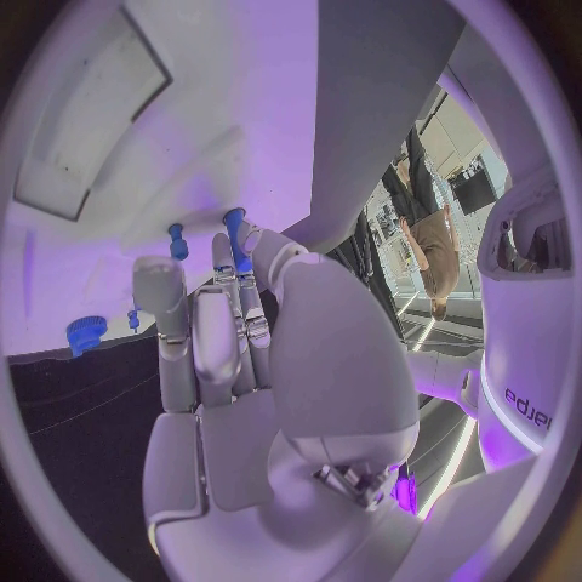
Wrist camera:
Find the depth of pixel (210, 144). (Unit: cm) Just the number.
6.9

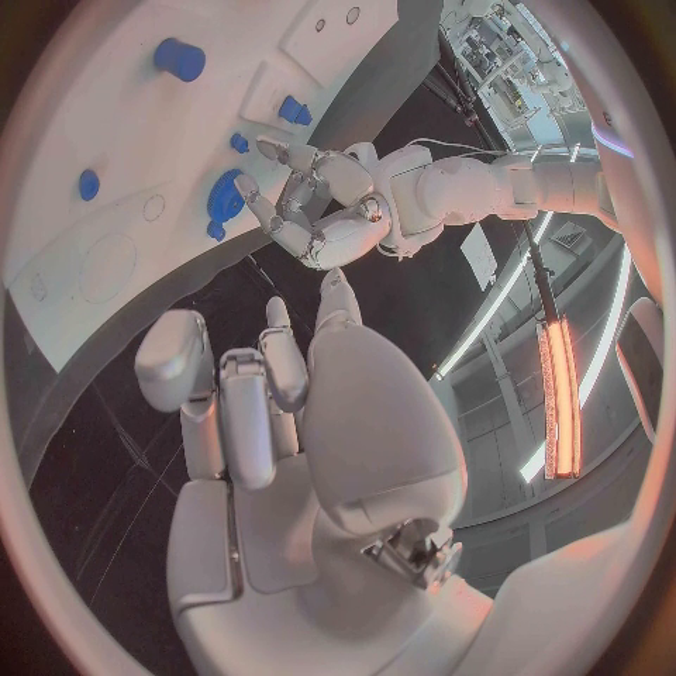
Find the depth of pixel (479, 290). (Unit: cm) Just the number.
100.2

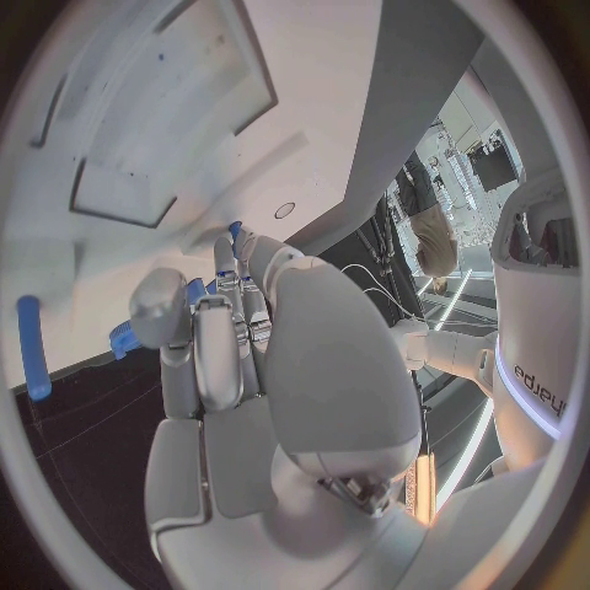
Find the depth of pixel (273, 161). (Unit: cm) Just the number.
9.0

